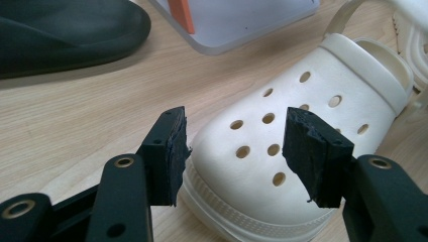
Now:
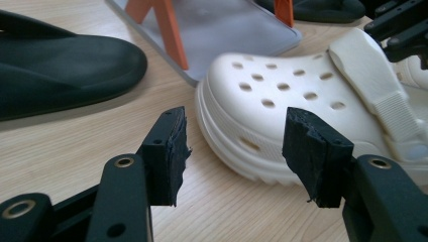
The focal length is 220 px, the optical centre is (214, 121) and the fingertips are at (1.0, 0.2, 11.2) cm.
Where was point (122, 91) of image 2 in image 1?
[123, 53]
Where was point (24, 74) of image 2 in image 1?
[21, 28]
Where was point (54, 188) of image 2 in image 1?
[52, 148]
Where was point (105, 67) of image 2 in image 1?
[105, 26]
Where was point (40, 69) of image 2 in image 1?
[38, 24]
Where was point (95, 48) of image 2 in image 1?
[95, 6]
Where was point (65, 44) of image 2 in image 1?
[64, 1]
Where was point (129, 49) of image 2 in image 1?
[131, 9]
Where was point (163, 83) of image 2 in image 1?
[167, 47]
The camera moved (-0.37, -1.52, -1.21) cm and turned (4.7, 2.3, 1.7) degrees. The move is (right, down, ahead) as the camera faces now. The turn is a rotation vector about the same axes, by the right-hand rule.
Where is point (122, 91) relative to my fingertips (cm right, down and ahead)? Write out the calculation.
In image 1: (123, 53)
Lens distortion: small
With the camera's turn undone = (123, 53) rotated by (-4.7, -2.3, -1.7) degrees = (113, 74)
Shift in y = 74 - 91 = -17 px
Pixels from centre = 74 - 121 = -47 px
Depth = (focal length * move down - pixels from centre * move ahead) / shift = (220 * (-1.52) - (-47) * (-1.21)) / (-17) = (-334.4 - 56.87) / (-17) = -391.27 / (-17) = 23.0 cm
Right of the camera = (x - centre x) * depth / focal length = (122 - 214) * 23.0 / 220 = -9.6 cm
Down from the camera = (y - centre y) * depth / focal length = (91 - 121) * 23.0 / 220 = -3.1 cm
From the fingertips = (right, down, depth) - fingertips = (-9.6, -3.1, 23.0) - (1.0, 0.2, 11.2) = (-10.6, -3.3, 11.8) cm
Would the fingertips close on that exact spot? no
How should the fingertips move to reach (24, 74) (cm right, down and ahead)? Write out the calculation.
In image 1: (21, 28)
Lens distortion: small
With the camera's turn undone = (21, 28) rotated by (-4.7, -2.3, -1.7) degrees = (9, 51)
Shift in y = 51 - 74 = -23 px
Pixels from centre = 51 - 121 = -70 px
Depth = (focal length * move down - pixels from centre * move ahead) / shift = (220 * (-1.52) - (-70) * (-1.21)) / (-23) = (-334.4 - 84.7) / (-23) = -419.1 / (-23) = 18.2 cm
Right of the camera ~ -15.9 cm
Down from the camera ~ -4.0 cm
From the fingertips = (right, down, depth) - fingertips = (-15.9, -4.0, 18.2) - (1.0, 0.2, 11.2) = (-16.9, -4.2, 7.0) cm
Would the fingertips close on that exact spot? no
